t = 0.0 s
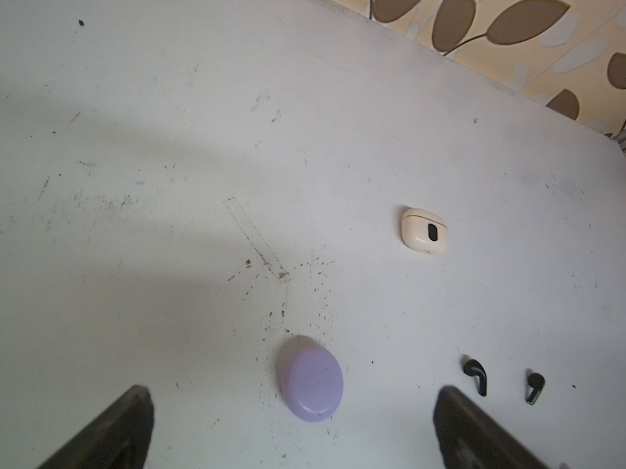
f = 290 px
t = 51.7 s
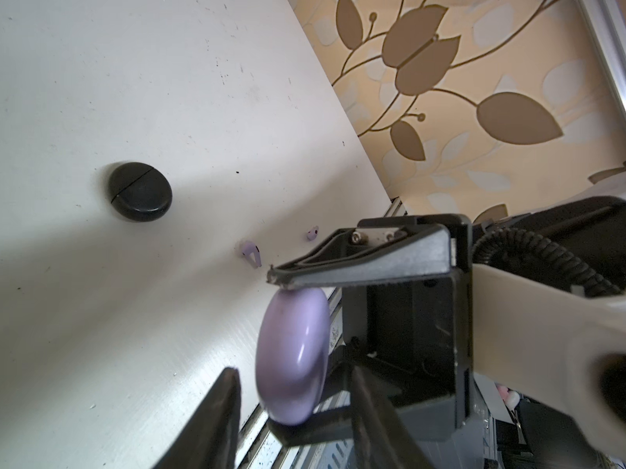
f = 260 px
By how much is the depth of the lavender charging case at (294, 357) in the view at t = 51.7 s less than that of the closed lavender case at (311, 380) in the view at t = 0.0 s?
12.5 cm
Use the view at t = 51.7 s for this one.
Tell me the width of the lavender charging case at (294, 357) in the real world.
approx. 2.7 cm
